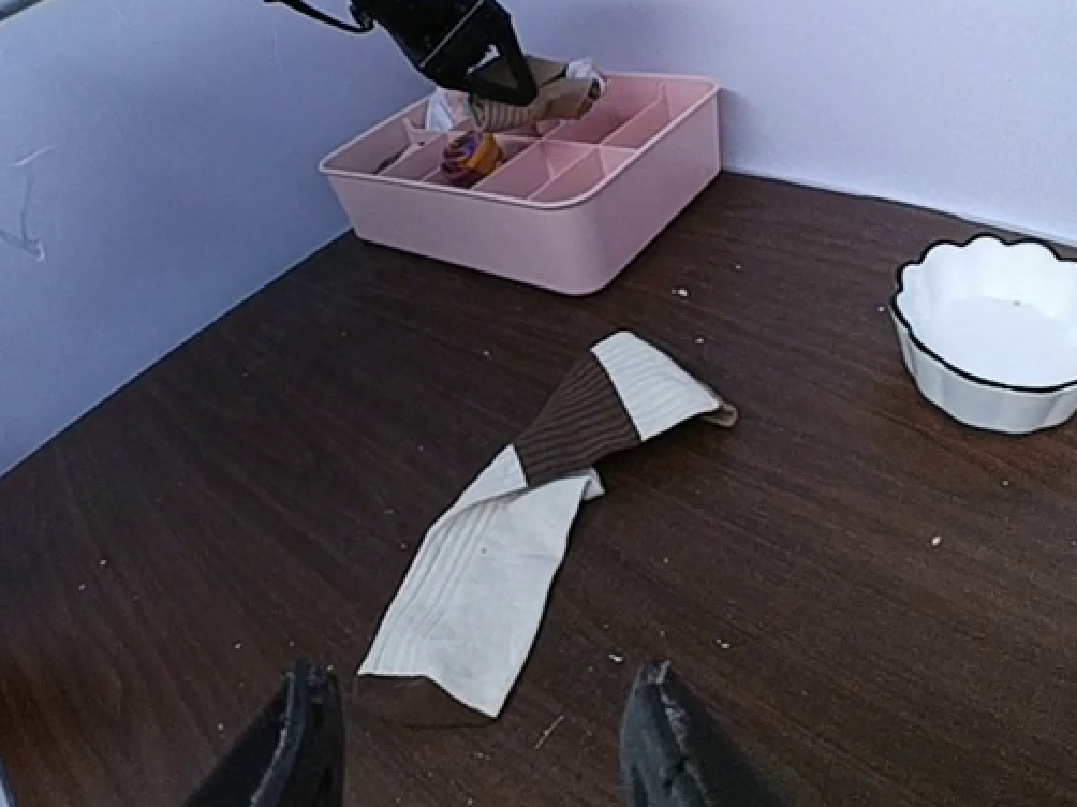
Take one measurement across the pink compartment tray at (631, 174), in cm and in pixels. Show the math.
Real span ≈ 32.9 cm
Edge pixels: (351, 218), (719, 168)
Span in pixels = √((719 − 351)² + (218 − 168)²) = 371 px
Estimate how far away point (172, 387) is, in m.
0.576
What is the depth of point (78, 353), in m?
0.621
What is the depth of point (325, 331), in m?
0.578
